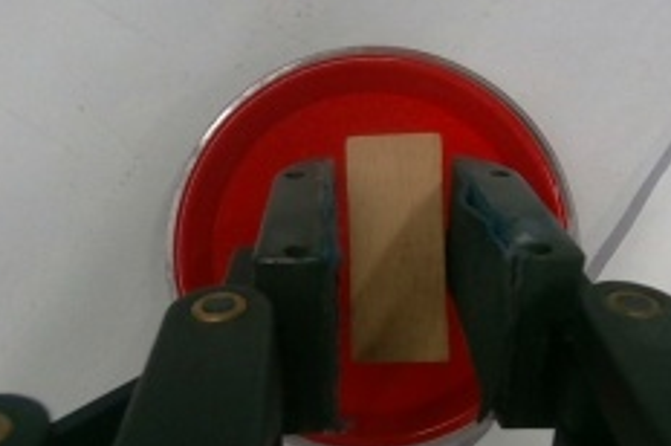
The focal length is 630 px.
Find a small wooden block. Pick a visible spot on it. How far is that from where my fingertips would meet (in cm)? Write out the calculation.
Where the fingertips would meet: at (386, 225), depth ~ 10.8 cm
Small wooden block: at (394, 169), depth ~ 8.8 cm
Ahead = object depth - fingertip depth = 8.8 - 10.8 = -2.0 cm
Right of the fingertips ~ 0.0 cm
Down from the fingertips ~ -0.7 cm
Total distance = sqrt(ahead**2 + right**2 + down**2) = sqrt((-2.0)**2 + 0.0**2 + (-0.7)**2) = 2.1 cm
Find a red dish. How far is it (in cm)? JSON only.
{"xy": [365, 91], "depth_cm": 12.3}
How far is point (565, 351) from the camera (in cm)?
7.4
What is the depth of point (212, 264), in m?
0.12
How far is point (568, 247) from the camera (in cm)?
7.1
